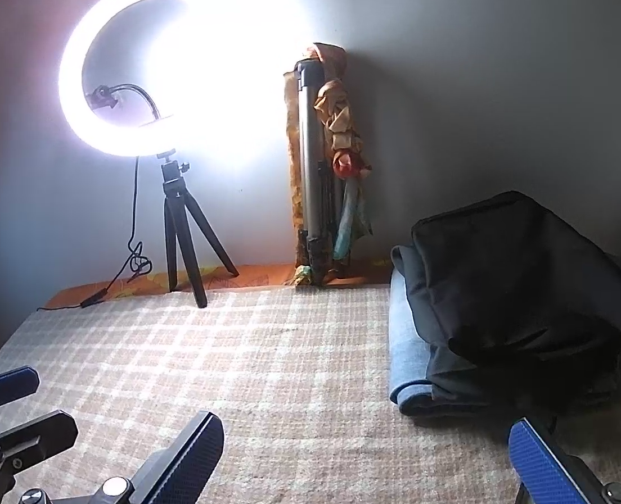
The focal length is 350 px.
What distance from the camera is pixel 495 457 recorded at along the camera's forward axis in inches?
8.08

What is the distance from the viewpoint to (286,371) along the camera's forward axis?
0.332 m

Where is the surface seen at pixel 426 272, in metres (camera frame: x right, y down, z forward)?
(0.106, 0.017, 0.310)

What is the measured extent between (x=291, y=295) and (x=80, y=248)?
0.487 metres

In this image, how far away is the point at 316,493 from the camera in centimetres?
20.8

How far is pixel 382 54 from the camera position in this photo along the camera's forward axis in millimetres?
402

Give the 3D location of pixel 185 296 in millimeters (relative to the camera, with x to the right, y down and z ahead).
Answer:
(-186, 60, 491)

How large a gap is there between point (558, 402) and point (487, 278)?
0.122m

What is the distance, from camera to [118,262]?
1.996ft

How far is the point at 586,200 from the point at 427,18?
35.8cm

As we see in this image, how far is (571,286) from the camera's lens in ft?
0.727

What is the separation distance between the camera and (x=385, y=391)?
0.947 feet

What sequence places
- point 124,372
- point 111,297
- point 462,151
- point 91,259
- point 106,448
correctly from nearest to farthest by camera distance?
point 106,448
point 124,372
point 462,151
point 111,297
point 91,259

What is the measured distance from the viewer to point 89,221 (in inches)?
22.77

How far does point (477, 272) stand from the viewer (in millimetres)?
281

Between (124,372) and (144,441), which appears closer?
(144,441)

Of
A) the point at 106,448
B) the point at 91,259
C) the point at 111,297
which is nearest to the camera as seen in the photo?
the point at 106,448

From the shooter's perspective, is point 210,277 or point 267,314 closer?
point 267,314

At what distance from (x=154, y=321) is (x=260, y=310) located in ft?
0.522

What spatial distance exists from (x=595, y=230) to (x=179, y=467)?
0.615 meters

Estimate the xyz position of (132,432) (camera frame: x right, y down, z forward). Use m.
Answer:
(-0.180, 0.162, 0.274)

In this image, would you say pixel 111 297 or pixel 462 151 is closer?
pixel 462 151

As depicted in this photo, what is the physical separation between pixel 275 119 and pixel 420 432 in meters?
0.415
